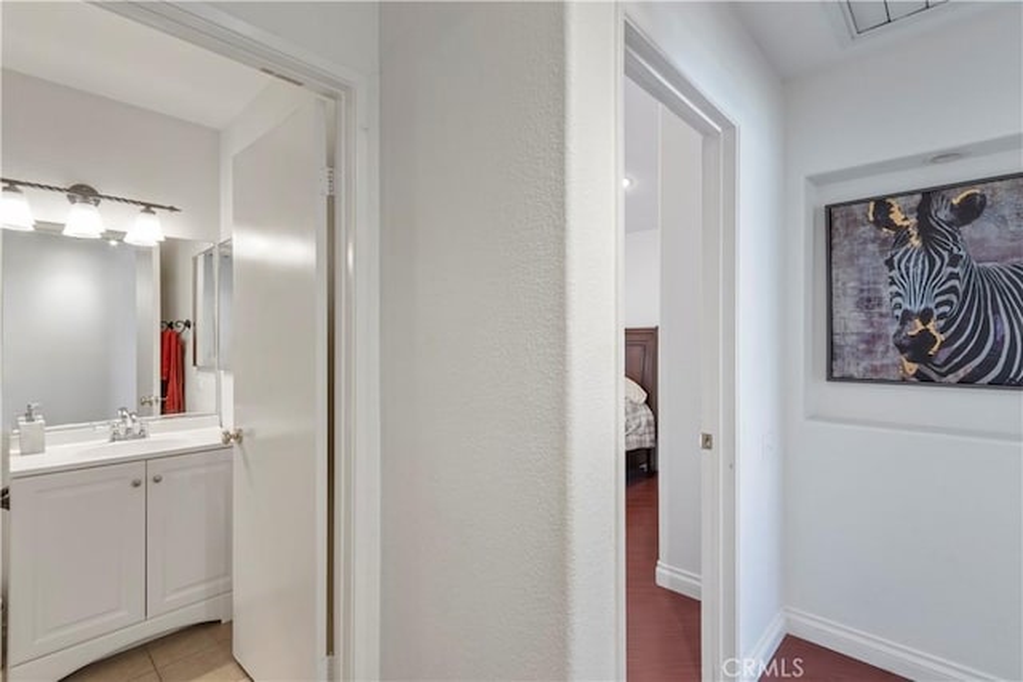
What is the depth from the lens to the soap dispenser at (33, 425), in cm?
205.7
